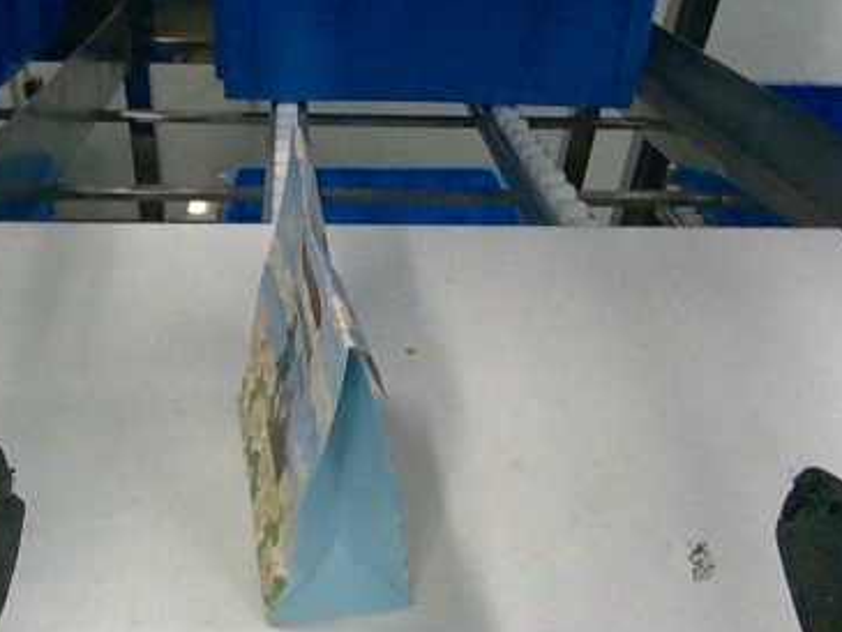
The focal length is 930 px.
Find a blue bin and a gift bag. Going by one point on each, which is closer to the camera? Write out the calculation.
Blue bin: at (347, 3), depth ≈ 89.9 cm
Gift bag: at (326, 494), depth ≈ 30.8 cm
Compare the depths: 30.8 < 89.9
Closer to the camera: gift bag
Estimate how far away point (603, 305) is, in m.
0.508
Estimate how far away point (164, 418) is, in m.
0.437
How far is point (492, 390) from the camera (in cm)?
45.3
